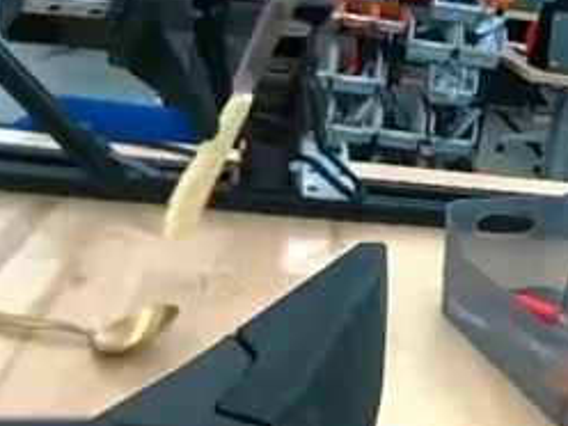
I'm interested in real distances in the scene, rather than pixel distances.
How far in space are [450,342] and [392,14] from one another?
1.92 metres

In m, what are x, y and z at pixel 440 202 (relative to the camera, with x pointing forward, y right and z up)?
(0.733, 0.158, 0.010)

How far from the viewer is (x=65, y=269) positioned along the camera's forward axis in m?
0.58

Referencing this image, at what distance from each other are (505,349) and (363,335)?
426 millimetres

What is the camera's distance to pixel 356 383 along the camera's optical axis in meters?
0.09

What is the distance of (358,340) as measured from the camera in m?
0.09

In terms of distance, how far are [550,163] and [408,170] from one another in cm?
206.6

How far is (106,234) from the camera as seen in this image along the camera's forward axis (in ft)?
2.11

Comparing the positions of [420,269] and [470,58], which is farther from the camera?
[470,58]

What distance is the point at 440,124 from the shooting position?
2413 mm

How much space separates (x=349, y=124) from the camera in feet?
7.80

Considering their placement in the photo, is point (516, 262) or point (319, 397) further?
point (516, 262)

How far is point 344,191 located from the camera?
28.25 inches

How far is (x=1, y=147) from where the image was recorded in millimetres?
750

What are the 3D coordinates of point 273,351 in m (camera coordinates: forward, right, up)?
(0.074, -0.001, -0.013)

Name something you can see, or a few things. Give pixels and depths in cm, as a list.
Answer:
- table [241, 259]: 62.0 cm

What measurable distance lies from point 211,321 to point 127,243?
0.454 ft

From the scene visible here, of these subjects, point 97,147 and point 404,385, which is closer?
point 404,385
